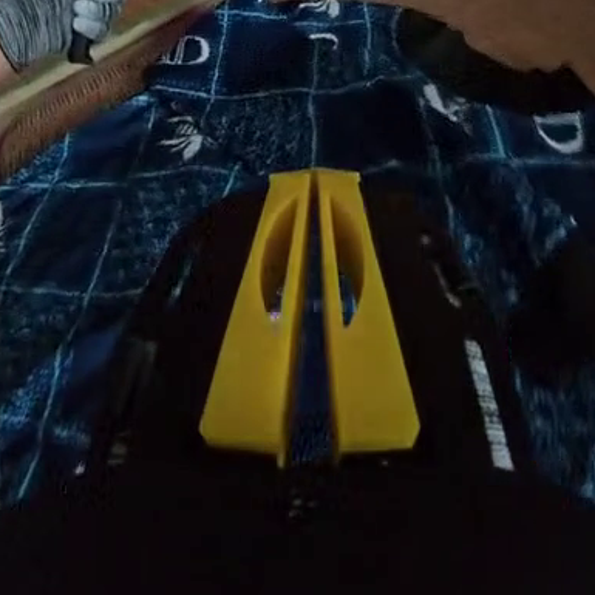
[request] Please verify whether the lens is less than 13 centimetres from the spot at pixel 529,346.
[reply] no
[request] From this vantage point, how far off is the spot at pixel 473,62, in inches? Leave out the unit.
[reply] 13.7
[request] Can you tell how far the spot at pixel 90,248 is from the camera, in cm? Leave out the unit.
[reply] 34.8
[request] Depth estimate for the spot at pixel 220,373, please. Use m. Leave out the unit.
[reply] 0.074
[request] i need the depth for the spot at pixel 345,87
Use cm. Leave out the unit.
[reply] 36.3
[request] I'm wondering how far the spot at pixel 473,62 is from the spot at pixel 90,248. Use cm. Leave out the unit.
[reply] 39.1
